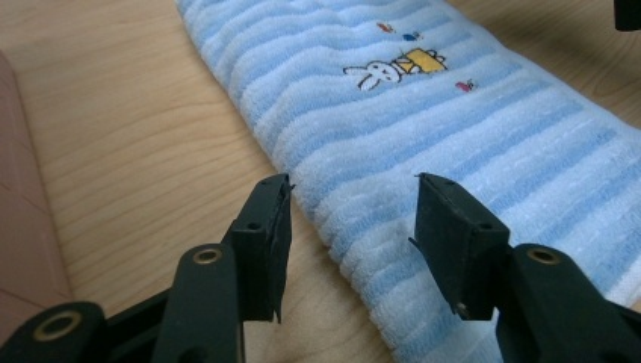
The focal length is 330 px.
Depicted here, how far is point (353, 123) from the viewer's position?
5.49 inches

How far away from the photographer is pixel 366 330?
11.2cm

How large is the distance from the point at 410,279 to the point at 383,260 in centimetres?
1.1

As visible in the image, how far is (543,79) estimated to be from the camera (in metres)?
0.167

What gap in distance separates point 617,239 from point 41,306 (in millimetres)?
193

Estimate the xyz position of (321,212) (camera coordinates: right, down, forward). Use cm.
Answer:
(0.0, 1.1, 11.9)

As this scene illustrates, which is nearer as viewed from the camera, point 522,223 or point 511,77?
point 522,223

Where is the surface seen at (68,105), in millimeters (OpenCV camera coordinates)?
(-134, -41, 172)

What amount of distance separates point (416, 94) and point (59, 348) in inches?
6.02

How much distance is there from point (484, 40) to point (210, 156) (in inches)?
6.49

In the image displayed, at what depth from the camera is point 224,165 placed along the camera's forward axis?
15.1 centimetres

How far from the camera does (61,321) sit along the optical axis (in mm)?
51

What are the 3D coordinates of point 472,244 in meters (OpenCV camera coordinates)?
(0.032, 0.013, 0.069)

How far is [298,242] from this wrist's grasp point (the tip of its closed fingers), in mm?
30

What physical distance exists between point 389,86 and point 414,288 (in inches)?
3.76

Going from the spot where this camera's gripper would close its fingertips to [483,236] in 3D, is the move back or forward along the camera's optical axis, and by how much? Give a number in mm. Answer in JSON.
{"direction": "back", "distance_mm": 45}

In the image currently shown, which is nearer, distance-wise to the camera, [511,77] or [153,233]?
[153,233]

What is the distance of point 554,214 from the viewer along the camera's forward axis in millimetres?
127

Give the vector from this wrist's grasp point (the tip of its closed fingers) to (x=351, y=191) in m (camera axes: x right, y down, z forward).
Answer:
(0.002, -0.004, 0.007)

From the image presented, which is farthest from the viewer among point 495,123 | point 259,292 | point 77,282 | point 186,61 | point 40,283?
point 186,61

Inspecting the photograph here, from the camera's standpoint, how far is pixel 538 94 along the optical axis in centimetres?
16.0

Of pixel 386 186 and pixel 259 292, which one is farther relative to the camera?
pixel 386 186

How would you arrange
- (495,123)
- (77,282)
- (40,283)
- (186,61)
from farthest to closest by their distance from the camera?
(186,61) → (495,123) → (77,282) → (40,283)

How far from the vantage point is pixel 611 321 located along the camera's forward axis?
49 millimetres

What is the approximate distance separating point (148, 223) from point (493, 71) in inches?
7.14

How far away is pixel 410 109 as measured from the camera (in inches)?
5.92

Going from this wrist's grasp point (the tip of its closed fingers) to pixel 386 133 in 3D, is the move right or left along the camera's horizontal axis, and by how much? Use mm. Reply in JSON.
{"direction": "right", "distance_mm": 18}
